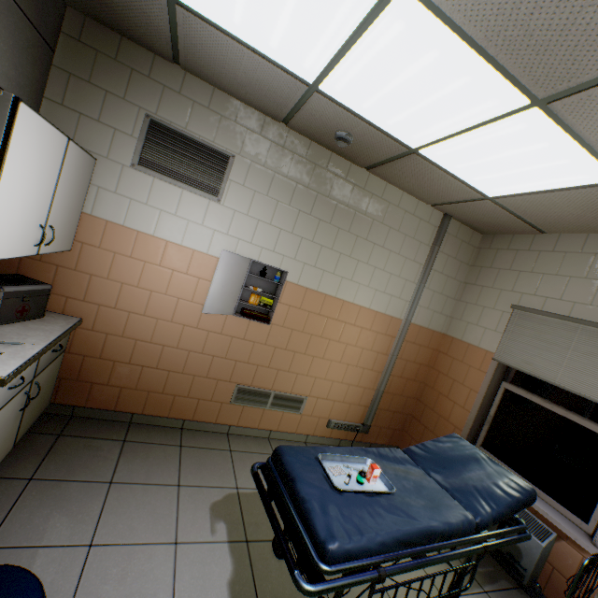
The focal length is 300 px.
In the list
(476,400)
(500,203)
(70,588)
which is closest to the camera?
(70,588)

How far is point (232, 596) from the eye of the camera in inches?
71.4

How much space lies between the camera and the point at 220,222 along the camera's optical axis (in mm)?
2926

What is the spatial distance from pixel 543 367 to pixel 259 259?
119 inches

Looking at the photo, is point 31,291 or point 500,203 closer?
point 31,291

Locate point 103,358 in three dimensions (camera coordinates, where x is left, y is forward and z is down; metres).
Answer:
(1.85, 2.82, 0.56)

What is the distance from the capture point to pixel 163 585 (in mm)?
1747

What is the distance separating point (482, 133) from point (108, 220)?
301cm

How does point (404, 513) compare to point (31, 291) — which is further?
point (31, 291)

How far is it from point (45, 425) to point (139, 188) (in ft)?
7.30

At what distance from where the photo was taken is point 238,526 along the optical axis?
2.29 meters

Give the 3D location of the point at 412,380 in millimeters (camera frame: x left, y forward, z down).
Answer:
(-1584, 4172, 1141)

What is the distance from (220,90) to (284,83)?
78cm

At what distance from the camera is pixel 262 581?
6.42 feet

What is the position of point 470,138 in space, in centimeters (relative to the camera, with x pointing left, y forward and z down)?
(-123, 214, -115)

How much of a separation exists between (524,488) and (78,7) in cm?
496

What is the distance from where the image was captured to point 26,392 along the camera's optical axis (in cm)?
205

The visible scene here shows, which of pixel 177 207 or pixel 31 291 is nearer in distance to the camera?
pixel 31 291

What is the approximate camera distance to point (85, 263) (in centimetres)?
262

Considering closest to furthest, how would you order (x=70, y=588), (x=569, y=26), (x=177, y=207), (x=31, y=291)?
(x=569, y=26) < (x=70, y=588) < (x=31, y=291) < (x=177, y=207)

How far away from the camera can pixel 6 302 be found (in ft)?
6.65

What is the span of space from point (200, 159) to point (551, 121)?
260cm

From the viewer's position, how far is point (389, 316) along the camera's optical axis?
3.82 m
